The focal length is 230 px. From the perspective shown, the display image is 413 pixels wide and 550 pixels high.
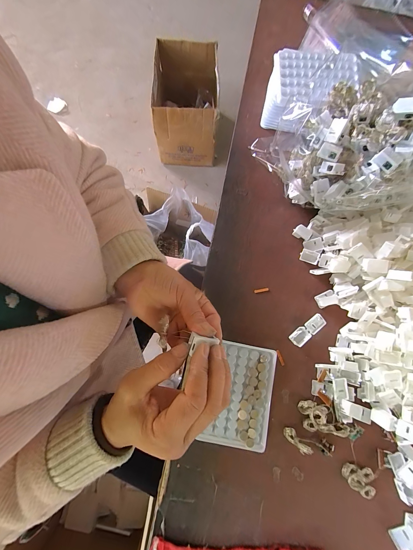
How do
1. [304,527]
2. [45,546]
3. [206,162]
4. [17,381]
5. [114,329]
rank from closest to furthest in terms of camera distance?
[17,381], [114,329], [304,527], [45,546], [206,162]

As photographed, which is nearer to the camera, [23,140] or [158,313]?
[23,140]

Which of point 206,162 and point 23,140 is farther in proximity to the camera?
point 206,162

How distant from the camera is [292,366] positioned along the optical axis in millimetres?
329

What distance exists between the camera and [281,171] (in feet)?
1.210

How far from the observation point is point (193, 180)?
116.7 centimetres

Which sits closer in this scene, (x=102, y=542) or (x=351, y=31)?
(x=351, y=31)

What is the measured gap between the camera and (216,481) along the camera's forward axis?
294 millimetres

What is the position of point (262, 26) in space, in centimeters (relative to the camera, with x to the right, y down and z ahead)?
(11.2, -49.8, 45.8)

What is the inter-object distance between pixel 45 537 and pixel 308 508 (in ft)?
3.033

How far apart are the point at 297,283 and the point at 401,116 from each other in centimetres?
23.7

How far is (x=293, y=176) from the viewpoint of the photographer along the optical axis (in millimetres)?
344

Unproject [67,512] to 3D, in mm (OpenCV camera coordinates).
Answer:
(-479, 820, 792)

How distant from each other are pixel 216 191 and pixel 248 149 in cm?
78.7

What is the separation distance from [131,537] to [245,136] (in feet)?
3.989

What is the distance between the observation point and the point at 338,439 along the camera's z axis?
1.012 feet

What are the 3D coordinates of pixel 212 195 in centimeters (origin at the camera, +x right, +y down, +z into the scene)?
(2.8, -40.4, 115.7)

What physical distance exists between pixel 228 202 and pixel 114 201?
178 mm

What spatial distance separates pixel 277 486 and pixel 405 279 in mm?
308

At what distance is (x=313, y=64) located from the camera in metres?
0.350

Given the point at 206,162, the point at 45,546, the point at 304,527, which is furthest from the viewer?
the point at 206,162

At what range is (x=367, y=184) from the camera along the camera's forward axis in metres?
0.289

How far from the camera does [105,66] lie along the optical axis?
1292mm
